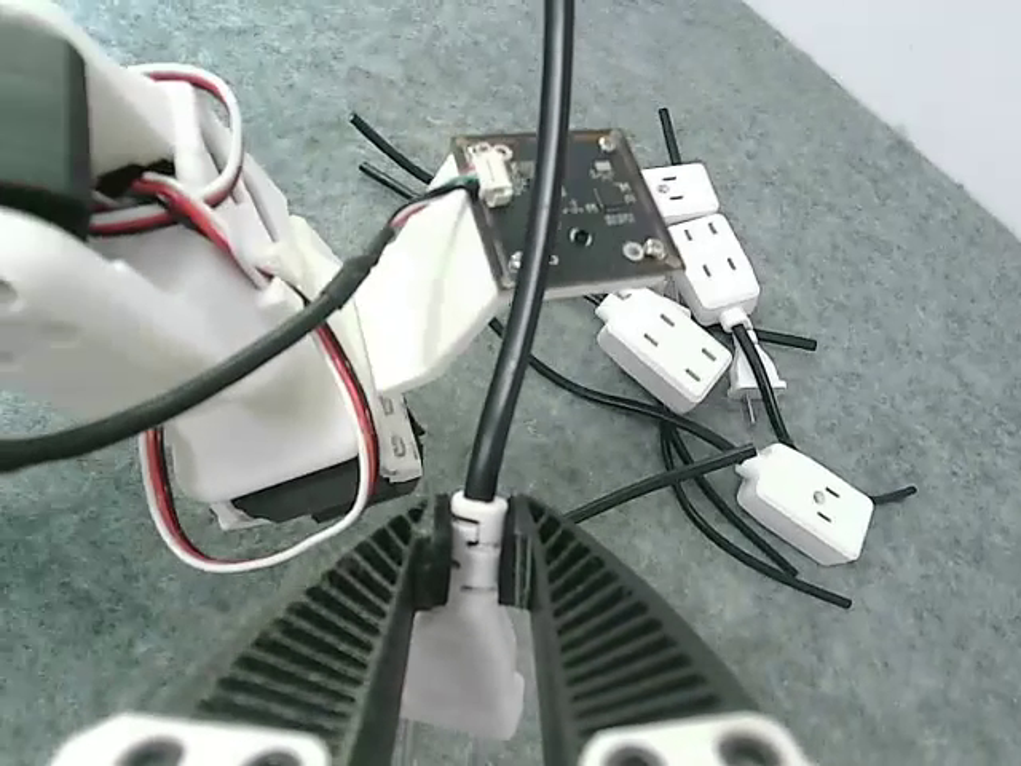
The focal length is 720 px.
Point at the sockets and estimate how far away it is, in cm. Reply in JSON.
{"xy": [662, 342], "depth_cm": 28.8}
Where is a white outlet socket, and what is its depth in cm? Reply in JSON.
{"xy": [465, 640], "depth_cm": 12.9}
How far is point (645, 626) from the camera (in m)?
0.094
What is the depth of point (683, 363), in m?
0.286
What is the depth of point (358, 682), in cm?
8.4
